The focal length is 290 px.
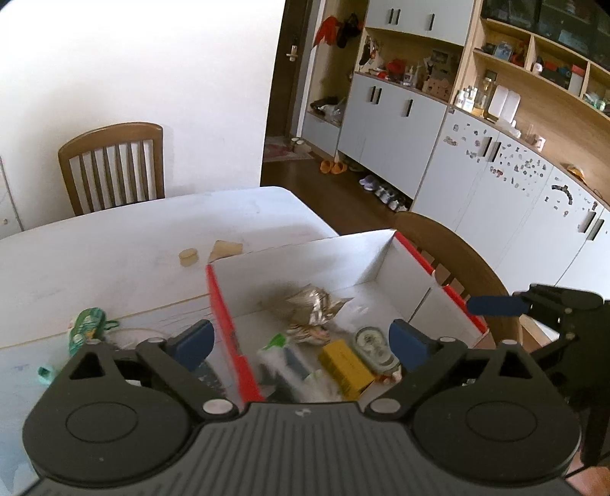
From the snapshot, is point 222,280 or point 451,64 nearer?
point 222,280

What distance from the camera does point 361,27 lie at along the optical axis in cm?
215.8

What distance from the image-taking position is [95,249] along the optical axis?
0.421 meters

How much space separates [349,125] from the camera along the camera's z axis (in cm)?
240.4

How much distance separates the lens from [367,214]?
218.6 cm

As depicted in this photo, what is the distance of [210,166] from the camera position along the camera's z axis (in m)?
1.293

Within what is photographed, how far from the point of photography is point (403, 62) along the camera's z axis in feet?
6.605

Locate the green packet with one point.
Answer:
(86, 328)

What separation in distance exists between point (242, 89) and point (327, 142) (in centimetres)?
176.0

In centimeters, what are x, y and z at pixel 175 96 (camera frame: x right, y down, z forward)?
(-52.7, -66.0, 97.2)

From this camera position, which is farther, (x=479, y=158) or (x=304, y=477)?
(x=479, y=158)

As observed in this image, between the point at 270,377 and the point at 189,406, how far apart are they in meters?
0.279

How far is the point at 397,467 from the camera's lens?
0.130 ft

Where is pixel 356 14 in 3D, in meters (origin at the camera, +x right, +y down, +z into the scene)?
(0.570, -2.533, 2.163)

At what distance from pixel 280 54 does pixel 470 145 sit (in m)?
2.083

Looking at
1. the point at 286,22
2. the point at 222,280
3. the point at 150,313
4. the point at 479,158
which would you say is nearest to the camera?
the point at 222,280

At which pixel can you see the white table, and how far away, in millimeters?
(114, 244), 441 millimeters

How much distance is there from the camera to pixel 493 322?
0.479 m

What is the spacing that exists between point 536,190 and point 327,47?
243.7 centimetres
